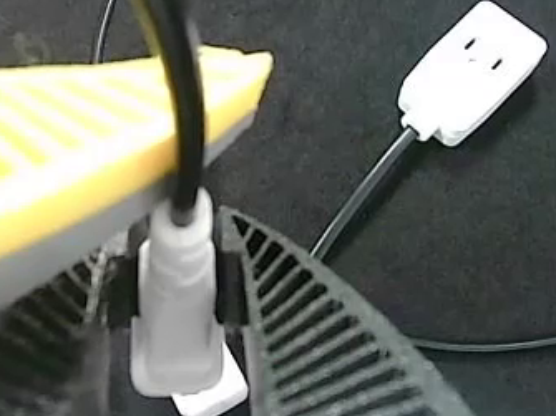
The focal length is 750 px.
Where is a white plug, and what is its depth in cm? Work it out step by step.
Location: (488, 52)
Opposite edges: (414, 130), (517, 22)
Apparent size = √((517 − 414)² + (130 − 22)²) = 149 px
True size ≈ 5.4 cm
Depth = focal length × true size / apparent size = 750 × 5.4 / 149 = 27.2 cm
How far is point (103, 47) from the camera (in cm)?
30.7
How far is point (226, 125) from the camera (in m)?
0.098
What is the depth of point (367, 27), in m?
0.302
